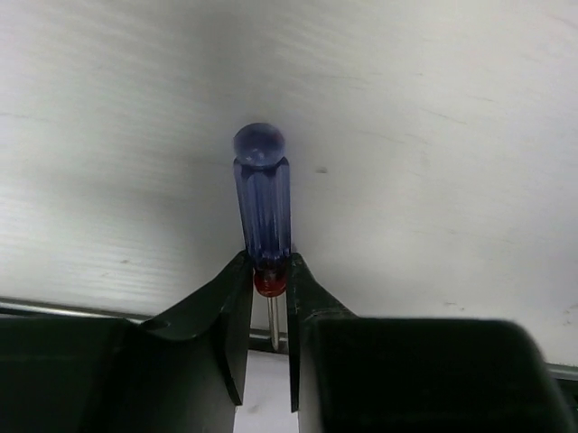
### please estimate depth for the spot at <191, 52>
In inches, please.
3.8

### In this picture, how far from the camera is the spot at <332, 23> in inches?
3.7

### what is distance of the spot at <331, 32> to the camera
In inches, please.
3.8

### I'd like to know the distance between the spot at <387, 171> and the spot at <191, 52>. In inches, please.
3.0

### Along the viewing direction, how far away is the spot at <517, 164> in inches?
5.2

